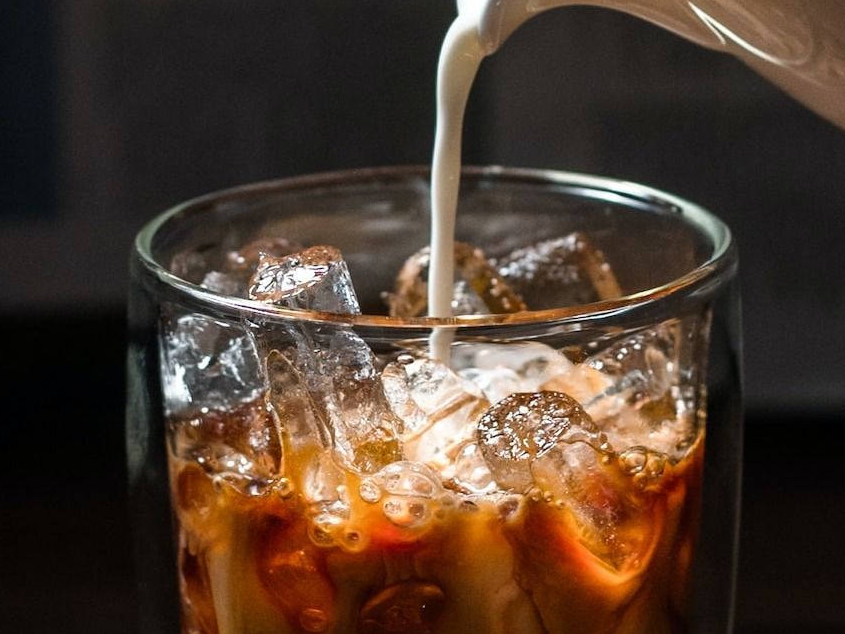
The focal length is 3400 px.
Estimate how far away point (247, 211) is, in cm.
51.9
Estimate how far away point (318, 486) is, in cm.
47.1
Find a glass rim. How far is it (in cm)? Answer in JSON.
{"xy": [488, 321], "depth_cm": 45.5}
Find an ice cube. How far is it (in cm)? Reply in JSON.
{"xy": [324, 363], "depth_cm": 46.6}
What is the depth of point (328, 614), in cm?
47.1
